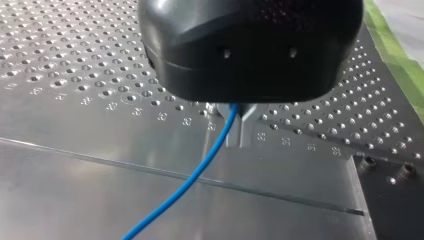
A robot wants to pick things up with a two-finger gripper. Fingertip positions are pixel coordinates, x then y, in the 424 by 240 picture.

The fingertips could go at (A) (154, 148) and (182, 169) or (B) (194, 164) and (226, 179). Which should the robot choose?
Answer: B

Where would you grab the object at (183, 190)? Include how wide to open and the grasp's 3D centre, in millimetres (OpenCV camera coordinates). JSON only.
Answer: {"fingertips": [[189, 154], [231, 177]], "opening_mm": 28, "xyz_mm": [-3, 21, 175]}

